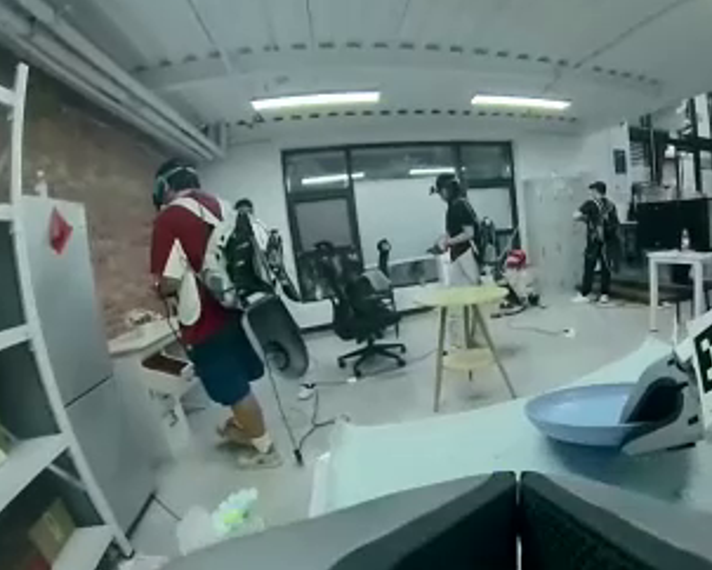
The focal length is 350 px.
**Which would the camera see as farther away: pixel (581, 312) or pixel (446, 97)?**
It's pixel (446, 97).

**In this image, which is closer: pixel (456, 43) or pixel (696, 312)?**
Pixel (696, 312) sits closer.

**I need to know: is pixel (694, 50) over 5 metres from the camera? (yes/no)**
No

**Work out how far pixel (418, 50) is from the camera's viewpoint.**
Estimated at 3.13 metres.

**How much distance separates the camera from pixel (208, 111)?**
Somewhere near 4.41 metres.

